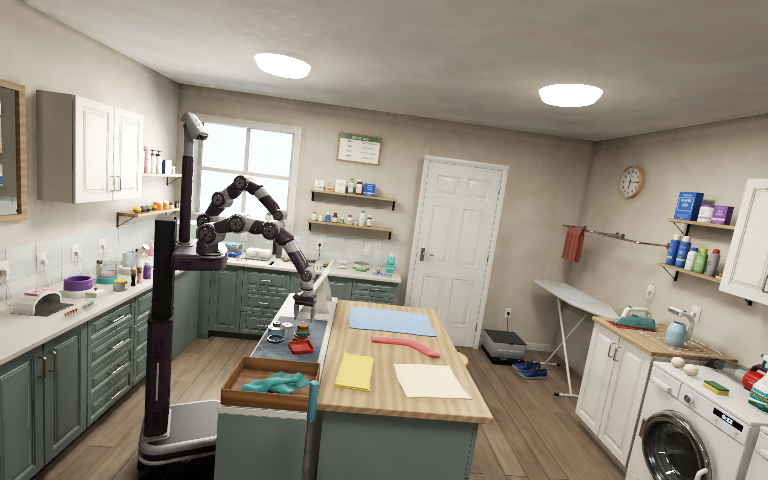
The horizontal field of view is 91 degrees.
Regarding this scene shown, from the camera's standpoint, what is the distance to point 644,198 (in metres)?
3.341

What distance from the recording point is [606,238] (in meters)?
3.788

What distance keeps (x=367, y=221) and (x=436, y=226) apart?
742 mm

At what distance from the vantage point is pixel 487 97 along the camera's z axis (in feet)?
9.383

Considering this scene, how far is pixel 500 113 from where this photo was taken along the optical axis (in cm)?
335.4

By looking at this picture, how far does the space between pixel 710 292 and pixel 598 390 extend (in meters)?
1.022

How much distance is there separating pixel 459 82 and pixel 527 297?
2.744 metres

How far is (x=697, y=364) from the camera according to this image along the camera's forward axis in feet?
7.841

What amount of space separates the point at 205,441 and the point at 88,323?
0.937 metres

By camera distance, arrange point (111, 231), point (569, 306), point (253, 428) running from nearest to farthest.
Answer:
point (253, 428) < point (111, 231) < point (569, 306)

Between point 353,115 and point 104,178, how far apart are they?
227.2 centimetres

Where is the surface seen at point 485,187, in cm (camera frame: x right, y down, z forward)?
(107.8, -55.8, 404.7)

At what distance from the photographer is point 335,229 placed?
162.66 inches

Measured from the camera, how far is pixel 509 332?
4294mm

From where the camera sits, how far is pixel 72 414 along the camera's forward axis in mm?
2098

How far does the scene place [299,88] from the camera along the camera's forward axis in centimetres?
336.3

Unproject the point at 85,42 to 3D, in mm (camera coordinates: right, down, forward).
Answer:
(-1989, -1316, 2540)

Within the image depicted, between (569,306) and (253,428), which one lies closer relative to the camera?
(253,428)

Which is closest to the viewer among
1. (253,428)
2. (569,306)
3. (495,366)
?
(253,428)

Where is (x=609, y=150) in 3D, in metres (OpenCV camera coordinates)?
(2.307, -0.916, 3.899)

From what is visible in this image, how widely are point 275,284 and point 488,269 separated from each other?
7.373 ft

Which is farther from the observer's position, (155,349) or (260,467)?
(155,349)

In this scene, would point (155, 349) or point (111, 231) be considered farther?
point (111, 231)
